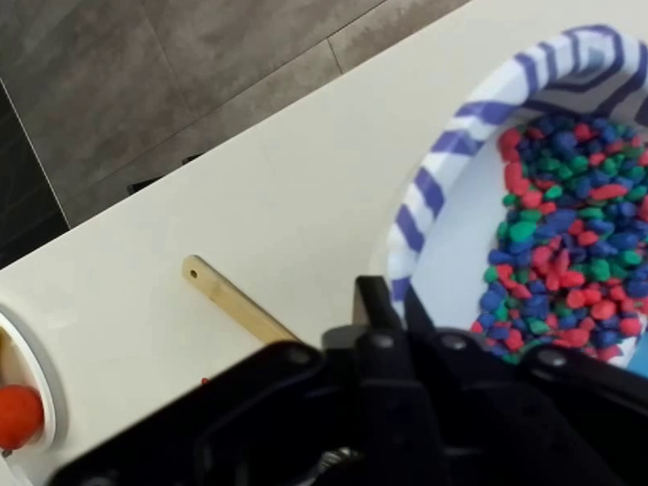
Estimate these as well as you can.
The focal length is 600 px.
Operator: please estimate depth for the spot at pixel x=355, y=62
Robot: 1373 millimeters.
Operator: please estimate depth for the spot at pixel x=219, y=2
Robot: 1521 millimeters.
Operator: please estimate depth for the spot at pixel x=546, y=261
Robot: 217 millimeters.
Operator: please estimate depth for the spot at pixel x=281, y=258
Robot: 470 millimeters.
Operator: please estimate depth for the spot at pixel x=592, y=149
Robot: 207 millimeters.
